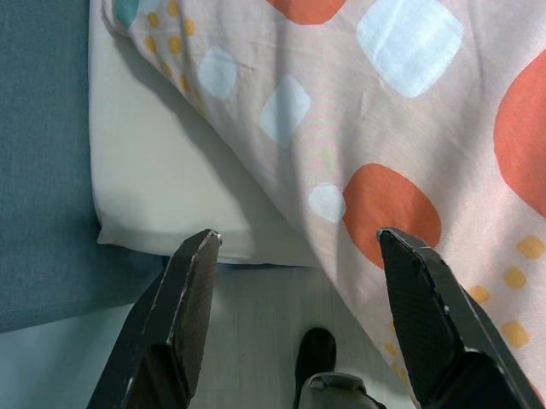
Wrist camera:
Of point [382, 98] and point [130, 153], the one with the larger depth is point [130, 153].
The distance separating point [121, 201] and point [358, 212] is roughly 11.2 inches.
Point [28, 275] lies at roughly 12.4 inches from the camera.
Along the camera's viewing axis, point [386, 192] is 7.3 inches out.
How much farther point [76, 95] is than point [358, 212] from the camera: 7.6 inches.
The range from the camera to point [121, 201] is 15.1 inches.
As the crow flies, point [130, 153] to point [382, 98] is 11.7 inches.
